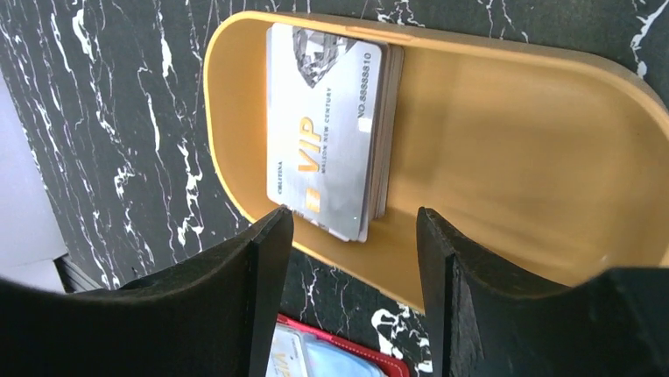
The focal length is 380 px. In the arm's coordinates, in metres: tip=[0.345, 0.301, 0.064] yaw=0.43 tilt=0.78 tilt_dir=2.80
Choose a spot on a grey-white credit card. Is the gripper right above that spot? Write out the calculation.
Grey-white credit card: pixel (323, 65)
Where the gripper would land: (404, 182)
Gap right in the picture: about -0.021 m
Gap up in the picture: about 0.055 m
Picture right, in the arm's axes = (cos(yaw), sin(yaw)) = (cos(0.43), sin(0.43)) = (0.909, 0.417)
Picture up, in the arm's axes = (-sin(yaw), cos(yaw)) = (-0.417, 0.909)
Move = gap right * picture right + gap up * picture up = -0.021 * (0.909, 0.417) + 0.055 * (-0.417, 0.909) = (-0.042, 0.041) m
Goal = tip + move = (0.345, 0.301) + (-0.042, 0.041) = (0.303, 0.342) m
Length of the move = sqrt((-0.042)^2 + 0.041^2) = 0.059 m
Lined up (within 0.02 m)? 0.059 >= 0.02, so no
